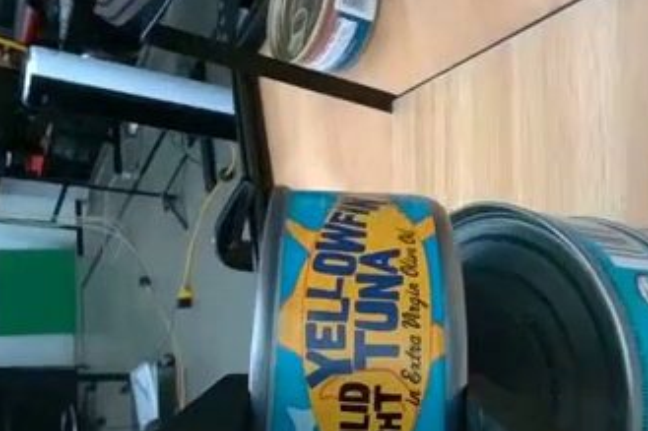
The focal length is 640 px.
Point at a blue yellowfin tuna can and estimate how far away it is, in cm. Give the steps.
Position in the image: (353, 321)
Edge pixels: (252, 390), (460, 401)
Span in pixels = √((460 - 252)² + (401 - 390)²) = 208 px
Actual span ≈ 3.0 cm
Distance = focal length · actual span / span in pixels = 640 · 3.0 / 208 = 9.2 cm
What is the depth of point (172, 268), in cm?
316.7
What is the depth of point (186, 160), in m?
3.084
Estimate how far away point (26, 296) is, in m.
4.322
